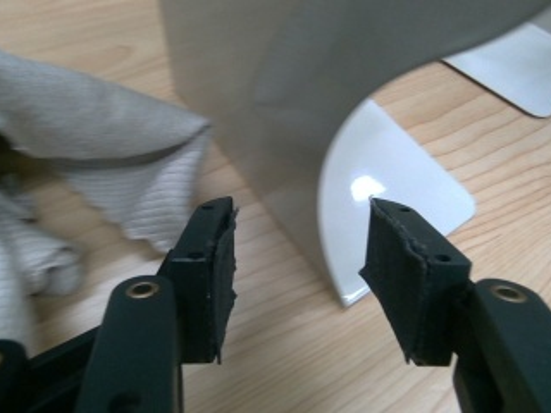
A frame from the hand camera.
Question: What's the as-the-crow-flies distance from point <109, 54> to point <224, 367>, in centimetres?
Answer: It's about 17.3 cm.

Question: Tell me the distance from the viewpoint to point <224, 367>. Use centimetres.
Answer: Estimated at 12.6 cm.

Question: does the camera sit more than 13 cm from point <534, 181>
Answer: Yep

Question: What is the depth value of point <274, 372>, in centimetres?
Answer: About 12.7 cm from the camera.

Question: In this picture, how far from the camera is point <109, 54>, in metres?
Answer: It's about 0.199 m away.

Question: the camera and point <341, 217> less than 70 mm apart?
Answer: Nope

